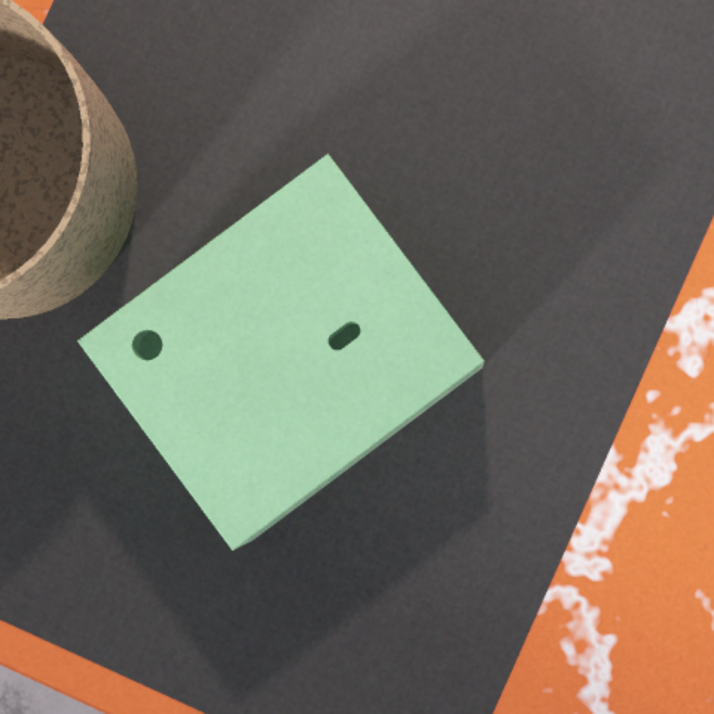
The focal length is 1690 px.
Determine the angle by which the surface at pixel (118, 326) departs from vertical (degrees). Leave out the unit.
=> 90
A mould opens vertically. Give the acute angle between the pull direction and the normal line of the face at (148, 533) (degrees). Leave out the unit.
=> 0
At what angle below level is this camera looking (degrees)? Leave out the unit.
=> 85
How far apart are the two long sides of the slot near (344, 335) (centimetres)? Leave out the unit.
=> 0.8
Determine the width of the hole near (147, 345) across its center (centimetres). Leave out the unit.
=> 1.4
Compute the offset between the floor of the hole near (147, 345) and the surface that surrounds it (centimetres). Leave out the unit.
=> 1.5
